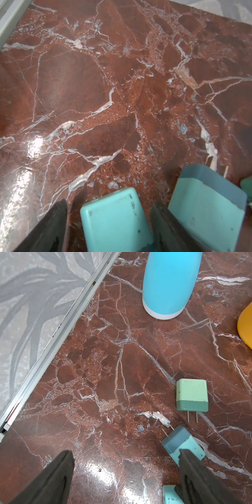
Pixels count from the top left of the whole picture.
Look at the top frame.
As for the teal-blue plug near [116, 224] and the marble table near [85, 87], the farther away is the marble table.
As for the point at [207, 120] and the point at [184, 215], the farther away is the point at [207, 120].
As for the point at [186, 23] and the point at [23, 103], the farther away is the point at [186, 23].
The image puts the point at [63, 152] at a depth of one hundred eighteen millimetres.
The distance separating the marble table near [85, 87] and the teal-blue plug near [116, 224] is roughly one hundred sixteen millimetres.
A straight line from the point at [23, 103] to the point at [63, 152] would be sixty millimetres long.
